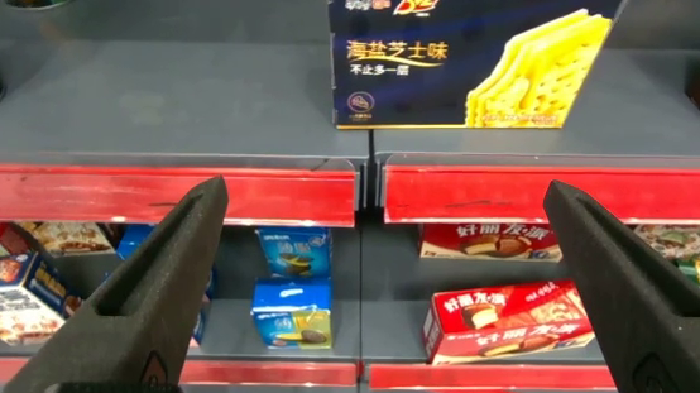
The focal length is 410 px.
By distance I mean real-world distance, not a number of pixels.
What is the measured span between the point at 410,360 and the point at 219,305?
0.306 metres

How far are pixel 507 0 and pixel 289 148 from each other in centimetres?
15.4

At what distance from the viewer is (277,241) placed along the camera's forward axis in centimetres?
58.6

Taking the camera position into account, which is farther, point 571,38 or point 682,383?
point 571,38

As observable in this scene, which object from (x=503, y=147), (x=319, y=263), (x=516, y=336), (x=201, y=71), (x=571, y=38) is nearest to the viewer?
(x=571, y=38)

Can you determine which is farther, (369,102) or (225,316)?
(225,316)

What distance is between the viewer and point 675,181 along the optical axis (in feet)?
0.842

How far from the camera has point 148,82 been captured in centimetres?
32.7

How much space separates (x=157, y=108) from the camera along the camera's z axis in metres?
0.307

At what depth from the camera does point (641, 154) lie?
0.262 m

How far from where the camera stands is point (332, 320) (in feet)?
2.069

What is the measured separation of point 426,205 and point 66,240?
2.131 ft

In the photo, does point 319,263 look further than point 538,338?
Yes

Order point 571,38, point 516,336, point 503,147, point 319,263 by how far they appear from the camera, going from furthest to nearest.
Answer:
point 319,263 > point 516,336 > point 503,147 > point 571,38

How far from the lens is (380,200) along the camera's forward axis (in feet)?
0.910

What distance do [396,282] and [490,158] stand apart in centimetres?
43.2

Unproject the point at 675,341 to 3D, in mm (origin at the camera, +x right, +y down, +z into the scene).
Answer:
(57, 25, 69)

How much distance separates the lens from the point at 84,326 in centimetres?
7.2

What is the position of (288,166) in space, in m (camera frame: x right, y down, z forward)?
(-0.040, -0.020, 0.271)

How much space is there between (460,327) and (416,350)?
4.80 inches

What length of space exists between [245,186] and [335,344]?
409 mm

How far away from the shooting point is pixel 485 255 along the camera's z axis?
2.211ft

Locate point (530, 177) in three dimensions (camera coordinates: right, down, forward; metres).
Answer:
(0.115, -0.012, 0.260)
